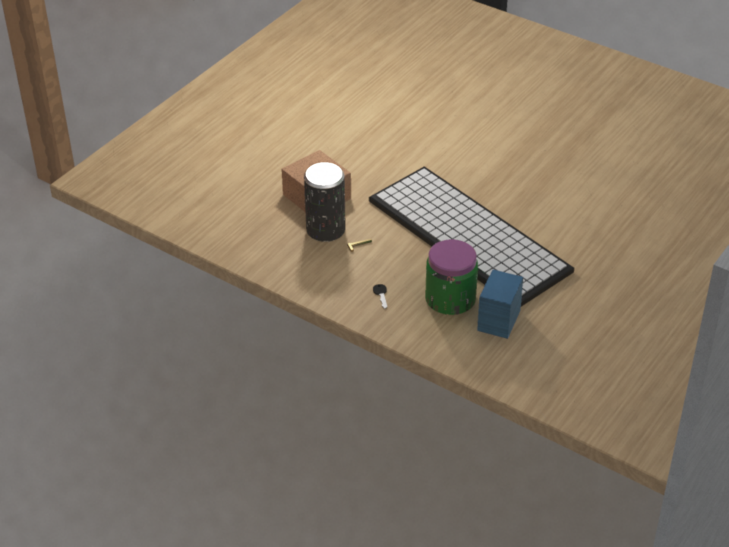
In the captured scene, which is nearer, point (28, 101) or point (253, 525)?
point (253, 525)

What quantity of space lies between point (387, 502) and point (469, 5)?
104.7cm

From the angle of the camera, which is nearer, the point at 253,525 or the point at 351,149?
the point at 351,149

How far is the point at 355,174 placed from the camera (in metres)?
2.49

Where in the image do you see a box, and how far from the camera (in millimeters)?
[500,304], 2137 millimeters

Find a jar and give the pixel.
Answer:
(451, 276)

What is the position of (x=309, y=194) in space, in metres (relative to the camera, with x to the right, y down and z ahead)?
(-0.090, -0.128, 2.292)

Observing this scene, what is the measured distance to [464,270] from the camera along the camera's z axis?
2159mm

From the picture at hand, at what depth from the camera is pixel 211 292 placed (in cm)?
344.6

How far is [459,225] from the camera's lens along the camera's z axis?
92.74 inches

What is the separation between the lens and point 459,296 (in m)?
2.19

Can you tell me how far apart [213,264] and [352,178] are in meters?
0.32

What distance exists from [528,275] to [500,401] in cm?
26.6

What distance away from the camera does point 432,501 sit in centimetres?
296.1

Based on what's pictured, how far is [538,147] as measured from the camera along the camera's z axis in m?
2.54

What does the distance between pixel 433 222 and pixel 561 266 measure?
23.0cm

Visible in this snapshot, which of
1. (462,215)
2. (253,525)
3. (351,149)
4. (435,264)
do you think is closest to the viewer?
(435,264)

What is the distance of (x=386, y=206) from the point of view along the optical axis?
7.870ft

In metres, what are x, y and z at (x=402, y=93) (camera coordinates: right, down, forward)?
(0.073, -0.340, 2.669)
